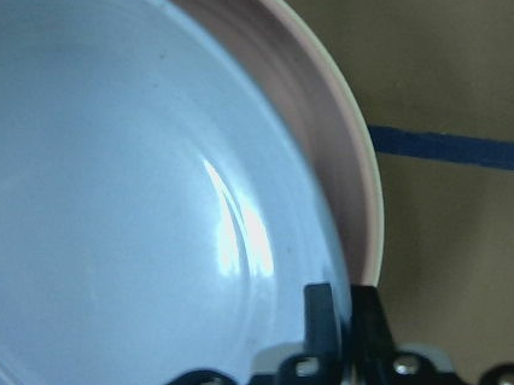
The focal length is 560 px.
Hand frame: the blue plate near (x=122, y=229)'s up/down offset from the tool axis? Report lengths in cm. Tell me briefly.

Jog 1.5 cm up.

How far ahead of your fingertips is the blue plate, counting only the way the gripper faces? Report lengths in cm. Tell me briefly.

About 4.2 cm.

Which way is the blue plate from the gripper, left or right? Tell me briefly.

Hmm, left.

